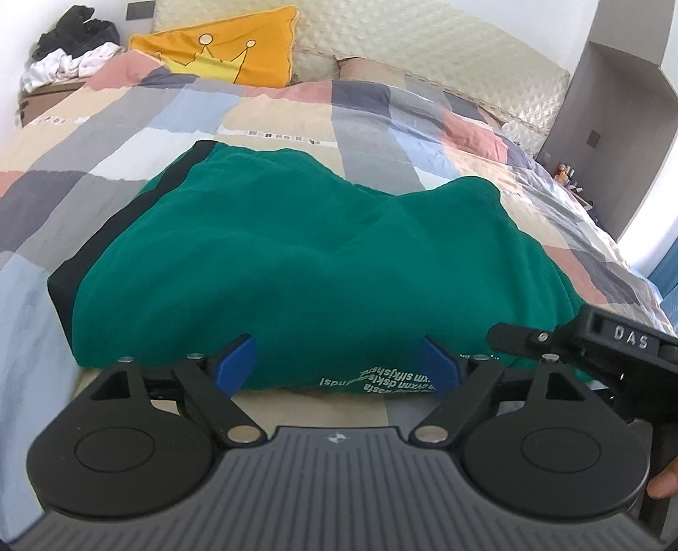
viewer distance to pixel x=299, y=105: 0.710m.
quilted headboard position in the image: x=424, y=46
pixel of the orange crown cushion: x=220, y=46
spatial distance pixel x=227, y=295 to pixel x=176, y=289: 0.032m.
